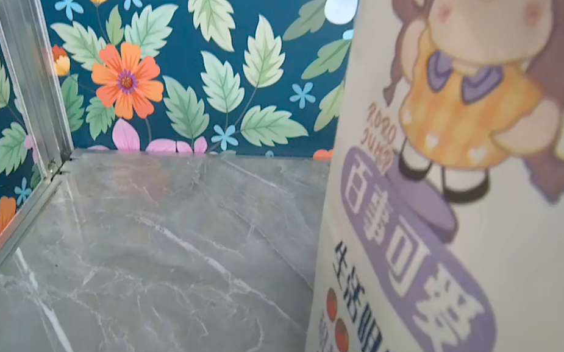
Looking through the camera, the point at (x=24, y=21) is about 16 inches away.
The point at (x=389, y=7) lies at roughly 6 inches from the camera.
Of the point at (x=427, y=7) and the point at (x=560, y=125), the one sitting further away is the point at (x=427, y=7).
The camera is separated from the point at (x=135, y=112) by 19 inches.
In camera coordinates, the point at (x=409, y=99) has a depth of 5 inches.
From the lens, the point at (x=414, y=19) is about 5 inches away.
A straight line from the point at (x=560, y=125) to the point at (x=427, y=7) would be 2 inches long.
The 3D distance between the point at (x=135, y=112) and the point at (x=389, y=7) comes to 16 inches.
